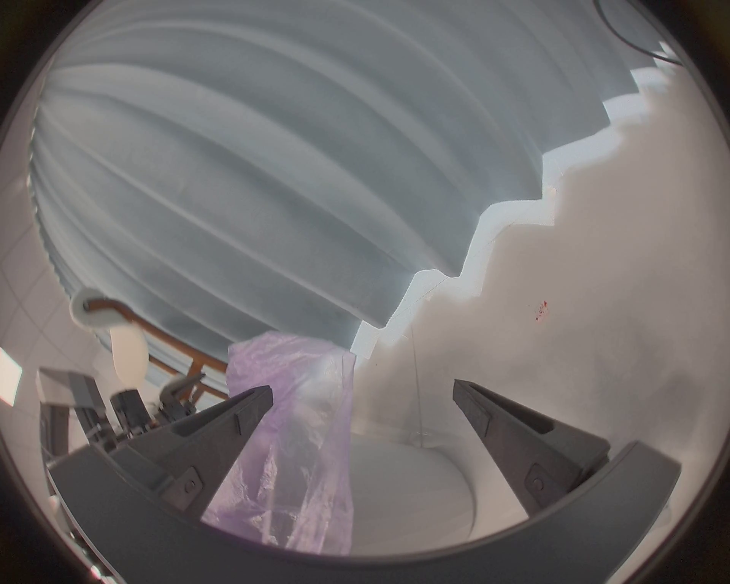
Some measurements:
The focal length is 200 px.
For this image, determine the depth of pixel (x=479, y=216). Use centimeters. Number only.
35.8

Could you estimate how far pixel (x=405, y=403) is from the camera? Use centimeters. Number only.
33.5

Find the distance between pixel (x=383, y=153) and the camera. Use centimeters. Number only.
27.1

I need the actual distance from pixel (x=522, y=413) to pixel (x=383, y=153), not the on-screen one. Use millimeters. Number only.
341

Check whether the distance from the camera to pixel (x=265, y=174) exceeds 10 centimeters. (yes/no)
yes

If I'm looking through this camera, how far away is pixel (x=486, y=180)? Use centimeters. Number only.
29.4

